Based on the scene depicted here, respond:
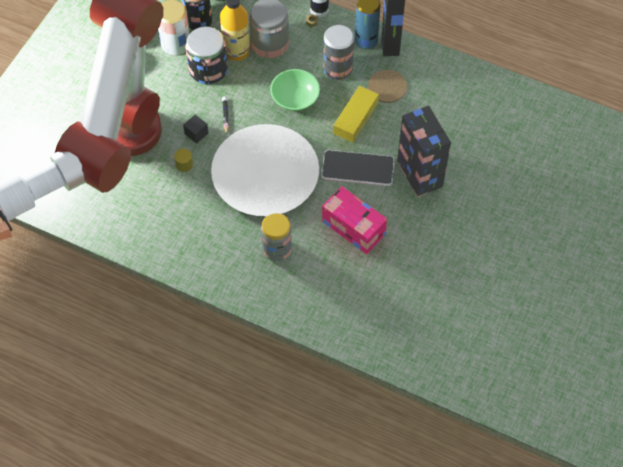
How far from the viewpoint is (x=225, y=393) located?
3.084 meters

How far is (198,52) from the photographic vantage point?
8.898ft

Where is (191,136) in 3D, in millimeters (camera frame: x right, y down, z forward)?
(-262, -211, 2715)

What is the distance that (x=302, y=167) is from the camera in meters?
2.683

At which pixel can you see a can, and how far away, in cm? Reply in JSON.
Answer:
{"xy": [367, 23], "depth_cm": 276.3}

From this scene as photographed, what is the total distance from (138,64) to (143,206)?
312mm

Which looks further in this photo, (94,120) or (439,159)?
(439,159)

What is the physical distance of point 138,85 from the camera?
8.415 feet

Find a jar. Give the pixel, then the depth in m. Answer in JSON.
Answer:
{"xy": [276, 237], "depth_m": 2.493}

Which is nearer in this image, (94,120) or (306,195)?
(94,120)

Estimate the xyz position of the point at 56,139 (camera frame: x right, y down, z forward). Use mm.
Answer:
(-558, -205, 2727)

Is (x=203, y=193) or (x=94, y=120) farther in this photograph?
(x=203, y=193)

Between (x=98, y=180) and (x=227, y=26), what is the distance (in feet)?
1.931

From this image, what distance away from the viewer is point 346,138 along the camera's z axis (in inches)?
107.21

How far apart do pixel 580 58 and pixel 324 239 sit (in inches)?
52.47

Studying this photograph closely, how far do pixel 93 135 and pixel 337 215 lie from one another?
0.533 m

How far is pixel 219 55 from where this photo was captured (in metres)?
2.729

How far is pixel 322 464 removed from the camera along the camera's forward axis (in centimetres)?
299.6

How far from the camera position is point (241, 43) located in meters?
2.780
